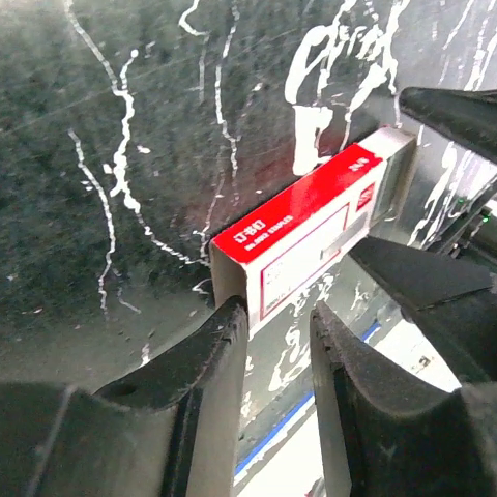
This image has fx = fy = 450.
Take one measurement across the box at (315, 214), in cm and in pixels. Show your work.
Real size ≈ 9.3 cm
Endpoints: (216, 301), (408, 135)
Size in the image = sqrt((408 - 216)^2 + (301 - 135)^2) = 254 px
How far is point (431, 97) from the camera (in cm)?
15.9
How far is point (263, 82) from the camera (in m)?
0.108
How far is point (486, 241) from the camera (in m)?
0.423
